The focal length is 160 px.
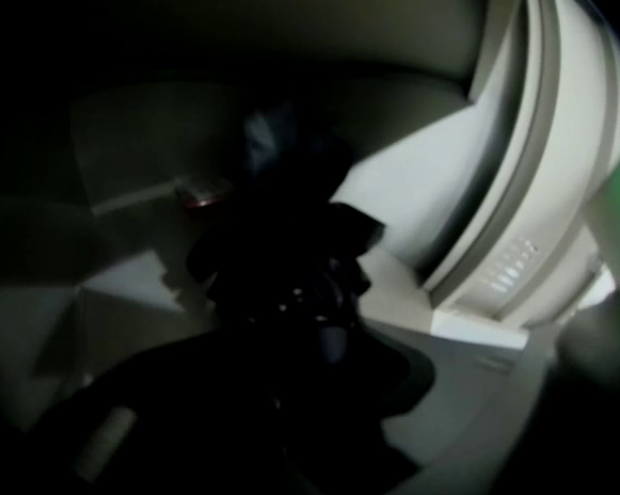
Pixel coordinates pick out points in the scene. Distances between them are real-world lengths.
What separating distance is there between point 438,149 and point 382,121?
64 millimetres

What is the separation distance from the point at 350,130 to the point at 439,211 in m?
0.13

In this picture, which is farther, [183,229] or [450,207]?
[183,229]

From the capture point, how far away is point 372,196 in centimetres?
17.4

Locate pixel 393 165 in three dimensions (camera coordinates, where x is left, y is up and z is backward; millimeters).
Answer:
(-88, 85, -145)

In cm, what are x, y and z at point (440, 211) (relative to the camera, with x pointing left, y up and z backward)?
(-13.0, 3.4, -13.2)

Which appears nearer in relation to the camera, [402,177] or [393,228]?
[402,177]

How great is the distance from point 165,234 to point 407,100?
0.985 ft

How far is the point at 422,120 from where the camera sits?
10.6 cm

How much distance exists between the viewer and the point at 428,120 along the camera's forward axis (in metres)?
0.10

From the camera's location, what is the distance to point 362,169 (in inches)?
6.64

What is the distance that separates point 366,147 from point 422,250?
131 millimetres

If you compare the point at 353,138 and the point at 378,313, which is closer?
the point at 378,313

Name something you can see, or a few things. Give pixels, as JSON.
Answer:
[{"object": "compartment floor", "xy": [131, 286]}, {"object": "black umbrella", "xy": [281, 254]}]

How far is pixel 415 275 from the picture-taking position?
0.544ft

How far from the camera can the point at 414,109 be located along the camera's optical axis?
0.10m

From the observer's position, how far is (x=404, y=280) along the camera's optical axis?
6.29 inches

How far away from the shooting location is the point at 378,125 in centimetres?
13.6
